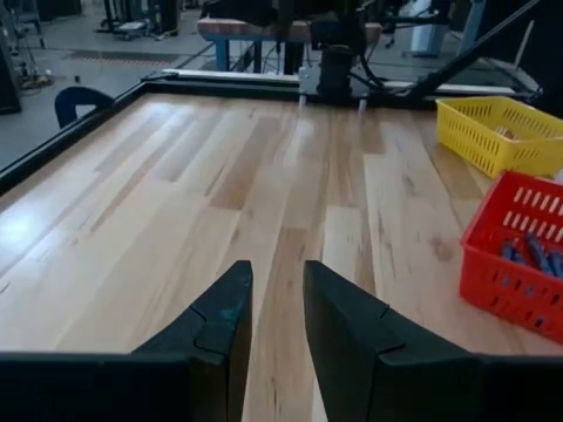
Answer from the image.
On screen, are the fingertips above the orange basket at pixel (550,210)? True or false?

false

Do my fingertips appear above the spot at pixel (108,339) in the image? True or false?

true

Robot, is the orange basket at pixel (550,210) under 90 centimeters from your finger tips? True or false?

true

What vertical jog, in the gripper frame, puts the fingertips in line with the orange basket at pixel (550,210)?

down: 6.0 centimeters

